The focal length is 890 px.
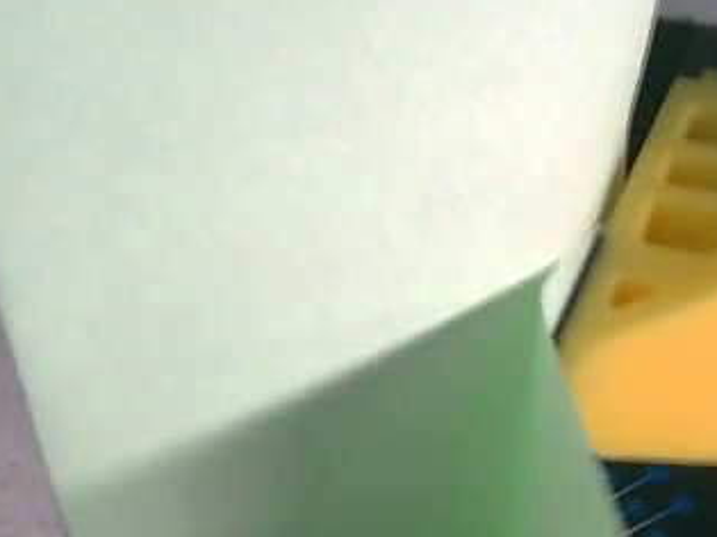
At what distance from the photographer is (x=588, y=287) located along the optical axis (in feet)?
0.35

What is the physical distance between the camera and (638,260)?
0.353 ft

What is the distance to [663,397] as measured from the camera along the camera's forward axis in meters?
0.10

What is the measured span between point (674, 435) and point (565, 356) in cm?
2.2

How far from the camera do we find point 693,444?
4.31 inches

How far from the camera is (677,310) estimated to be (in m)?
0.10

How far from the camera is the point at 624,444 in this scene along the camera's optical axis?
0.11m

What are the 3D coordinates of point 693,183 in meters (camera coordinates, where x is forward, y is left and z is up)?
(0.120, -0.047, 0.012)

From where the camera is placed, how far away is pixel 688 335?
0.10 metres

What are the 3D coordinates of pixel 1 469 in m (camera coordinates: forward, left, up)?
(0.429, 0.164, -0.094)

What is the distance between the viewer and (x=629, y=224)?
4.41 inches

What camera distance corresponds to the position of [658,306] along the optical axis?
102 millimetres

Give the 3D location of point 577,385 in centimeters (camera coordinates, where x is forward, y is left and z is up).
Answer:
(10.0, -2.5, -1.4)
